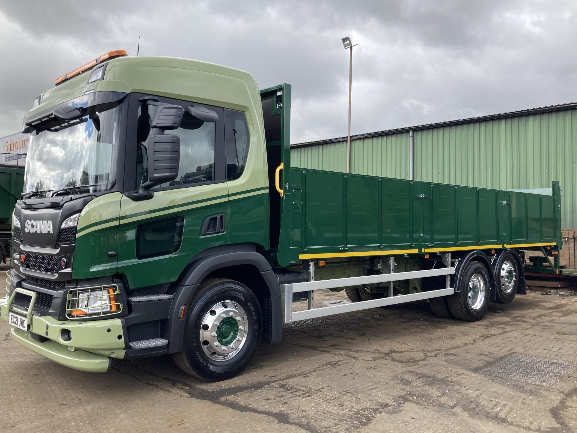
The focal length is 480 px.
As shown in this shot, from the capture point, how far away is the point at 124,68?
4398mm

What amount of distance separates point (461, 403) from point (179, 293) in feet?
9.09

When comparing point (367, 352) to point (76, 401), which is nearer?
point (76, 401)

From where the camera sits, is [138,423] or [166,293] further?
[166,293]

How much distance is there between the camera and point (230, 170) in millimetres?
5016

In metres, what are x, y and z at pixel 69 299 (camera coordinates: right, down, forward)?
(-1.88, 0.71, 4.11)

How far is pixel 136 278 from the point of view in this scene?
4.31 m

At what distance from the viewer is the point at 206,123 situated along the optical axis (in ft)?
16.1

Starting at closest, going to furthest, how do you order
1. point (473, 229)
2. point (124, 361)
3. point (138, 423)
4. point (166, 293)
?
point (138, 423)
point (166, 293)
point (124, 361)
point (473, 229)

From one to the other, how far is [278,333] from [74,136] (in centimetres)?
294

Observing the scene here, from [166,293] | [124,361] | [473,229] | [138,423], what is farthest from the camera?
[473,229]

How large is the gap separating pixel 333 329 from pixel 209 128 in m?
4.05

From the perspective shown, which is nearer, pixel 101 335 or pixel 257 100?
pixel 101 335

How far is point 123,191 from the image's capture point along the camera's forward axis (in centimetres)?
423

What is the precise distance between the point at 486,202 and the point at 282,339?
4.74 metres

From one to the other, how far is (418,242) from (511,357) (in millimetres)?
2134

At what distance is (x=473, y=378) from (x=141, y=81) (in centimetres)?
450

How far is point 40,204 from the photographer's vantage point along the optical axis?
14.8 feet

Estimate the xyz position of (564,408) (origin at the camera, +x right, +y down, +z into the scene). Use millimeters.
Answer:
(2454, 1704, 4246)

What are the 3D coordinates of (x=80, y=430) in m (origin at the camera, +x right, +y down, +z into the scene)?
(-1.60, 1.65, 3.68)

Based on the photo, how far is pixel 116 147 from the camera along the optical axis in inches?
167

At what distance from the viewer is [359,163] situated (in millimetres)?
20516

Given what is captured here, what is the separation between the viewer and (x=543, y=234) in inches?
417
